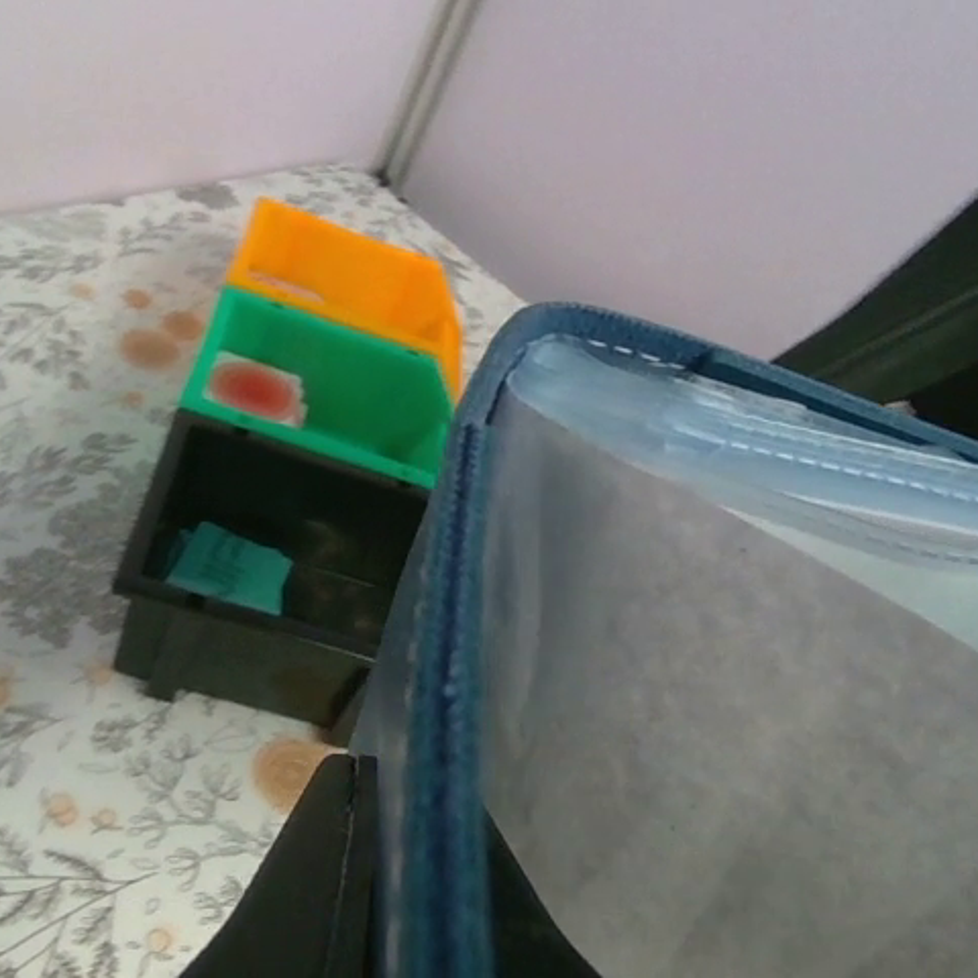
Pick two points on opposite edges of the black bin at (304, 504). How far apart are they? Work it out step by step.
Physical size ≈ 12.8 cm
Edge pixels: (218, 696), (301, 450)
Size in pixels = √((301 - 218)² + (696 - 450)²) = 260 px
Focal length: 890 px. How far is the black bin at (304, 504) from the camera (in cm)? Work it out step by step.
Depth = focal length · physical size / size in pixels = 890 · 12.8 / 260 = 43.8 cm
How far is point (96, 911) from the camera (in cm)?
35.0
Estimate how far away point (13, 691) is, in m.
0.40
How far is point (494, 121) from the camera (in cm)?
85.3
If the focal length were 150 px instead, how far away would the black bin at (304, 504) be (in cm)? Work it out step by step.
Depth = focal length · physical size / size in pixels = 150 · 12.8 / 260 = 7.4 cm
